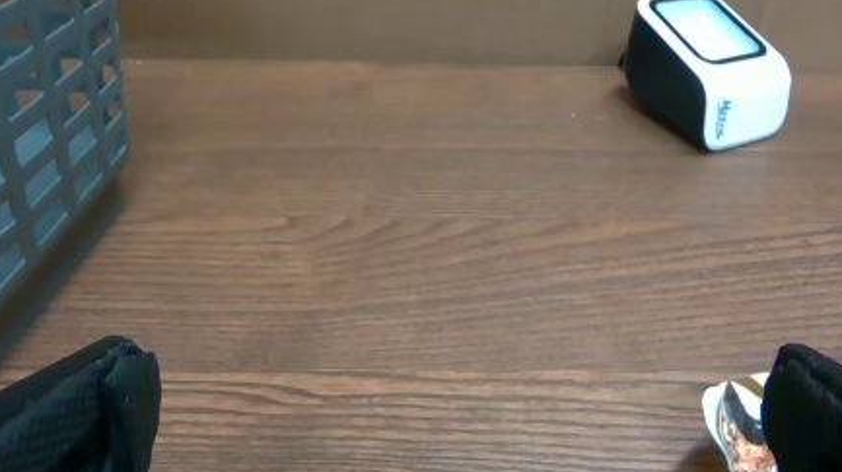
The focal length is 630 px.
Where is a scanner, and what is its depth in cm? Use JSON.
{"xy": [714, 68], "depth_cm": 46.4}
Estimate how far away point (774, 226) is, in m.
0.403
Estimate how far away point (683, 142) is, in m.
0.494
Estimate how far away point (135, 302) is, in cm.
33.3
